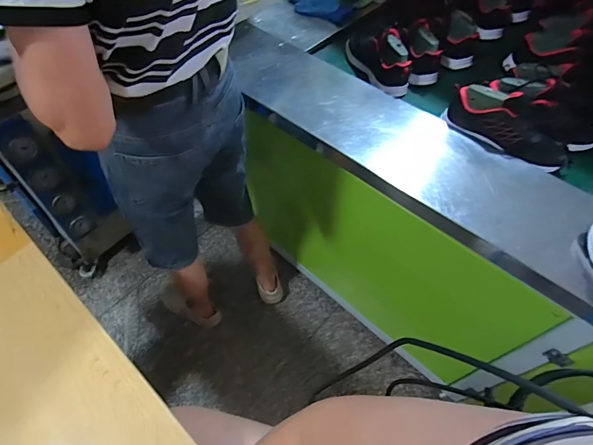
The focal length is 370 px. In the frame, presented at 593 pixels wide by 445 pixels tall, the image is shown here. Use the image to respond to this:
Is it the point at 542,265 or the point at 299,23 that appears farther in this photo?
the point at 299,23

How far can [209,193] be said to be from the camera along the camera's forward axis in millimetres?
889

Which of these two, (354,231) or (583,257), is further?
(354,231)

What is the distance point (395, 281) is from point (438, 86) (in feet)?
1.795

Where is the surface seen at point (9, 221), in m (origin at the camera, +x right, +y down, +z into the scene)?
(-0.516, -0.002, 0.621)

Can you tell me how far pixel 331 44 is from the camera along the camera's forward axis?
1.115 metres

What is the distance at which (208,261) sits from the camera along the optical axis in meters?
1.521

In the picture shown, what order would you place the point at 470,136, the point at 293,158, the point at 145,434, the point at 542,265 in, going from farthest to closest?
1. the point at 293,158
2. the point at 470,136
3. the point at 542,265
4. the point at 145,434

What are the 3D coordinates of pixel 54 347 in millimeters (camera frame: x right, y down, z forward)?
(-357, 183, 507)

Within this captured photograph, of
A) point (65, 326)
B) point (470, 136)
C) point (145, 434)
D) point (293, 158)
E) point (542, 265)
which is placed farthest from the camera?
point (293, 158)

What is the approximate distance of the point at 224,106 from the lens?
25.91 inches

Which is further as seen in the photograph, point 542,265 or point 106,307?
point 106,307

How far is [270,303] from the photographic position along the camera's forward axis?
1327 mm

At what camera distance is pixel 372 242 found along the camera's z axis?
3.574 feet

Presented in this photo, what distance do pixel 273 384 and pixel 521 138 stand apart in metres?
0.987

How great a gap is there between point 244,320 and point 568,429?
4.310 feet

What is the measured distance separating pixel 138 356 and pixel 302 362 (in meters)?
0.575

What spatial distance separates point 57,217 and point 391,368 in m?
1.209

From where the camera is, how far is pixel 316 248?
4.166 feet

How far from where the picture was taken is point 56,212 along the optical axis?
44.04 inches

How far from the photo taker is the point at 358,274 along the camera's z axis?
1.214 m

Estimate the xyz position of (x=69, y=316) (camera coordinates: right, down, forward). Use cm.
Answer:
(-35.1, 14.5, 53.7)

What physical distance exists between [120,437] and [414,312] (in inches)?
34.89
